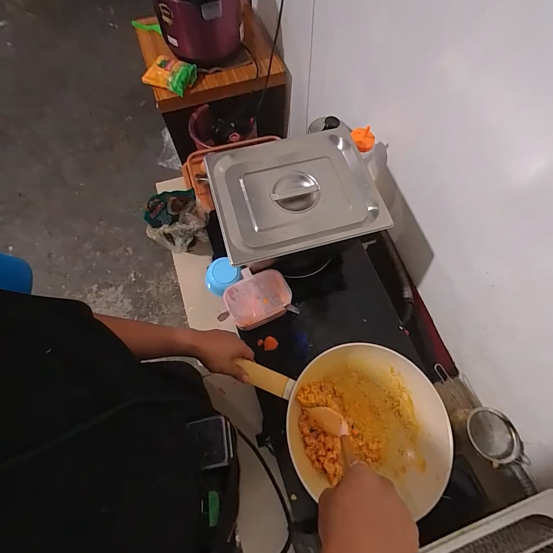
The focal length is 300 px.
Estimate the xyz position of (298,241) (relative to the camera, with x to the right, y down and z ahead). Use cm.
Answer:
(4.2, -6.6, 57.2)

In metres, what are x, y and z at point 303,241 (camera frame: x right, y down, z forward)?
(0.052, -0.067, 0.570)

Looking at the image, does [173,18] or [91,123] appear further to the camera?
[91,123]

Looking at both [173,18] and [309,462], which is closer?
[309,462]

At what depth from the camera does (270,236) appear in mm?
581

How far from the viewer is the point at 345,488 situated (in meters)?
0.301

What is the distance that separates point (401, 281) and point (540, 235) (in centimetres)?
36.8

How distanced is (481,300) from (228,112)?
3.390ft

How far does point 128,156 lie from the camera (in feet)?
5.417

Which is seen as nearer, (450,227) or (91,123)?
(450,227)

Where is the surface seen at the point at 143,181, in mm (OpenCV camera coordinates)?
(-710, -508, 1598)

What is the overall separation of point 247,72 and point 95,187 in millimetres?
1021

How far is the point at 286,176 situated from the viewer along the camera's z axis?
2.050 ft

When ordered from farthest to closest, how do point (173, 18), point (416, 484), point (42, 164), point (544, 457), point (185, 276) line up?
1. point (42, 164)
2. point (173, 18)
3. point (185, 276)
4. point (544, 457)
5. point (416, 484)

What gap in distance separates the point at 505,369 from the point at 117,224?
1.664 metres

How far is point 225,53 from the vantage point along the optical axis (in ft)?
3.668

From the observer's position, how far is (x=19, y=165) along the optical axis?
1605 mm

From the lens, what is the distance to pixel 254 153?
2.140 feet

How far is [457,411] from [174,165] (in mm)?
1452

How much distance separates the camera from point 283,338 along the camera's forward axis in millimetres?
777

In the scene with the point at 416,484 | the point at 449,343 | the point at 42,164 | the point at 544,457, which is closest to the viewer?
the point at 416,484

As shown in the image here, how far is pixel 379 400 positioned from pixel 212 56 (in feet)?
4.176

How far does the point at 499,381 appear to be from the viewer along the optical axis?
2.063 feet
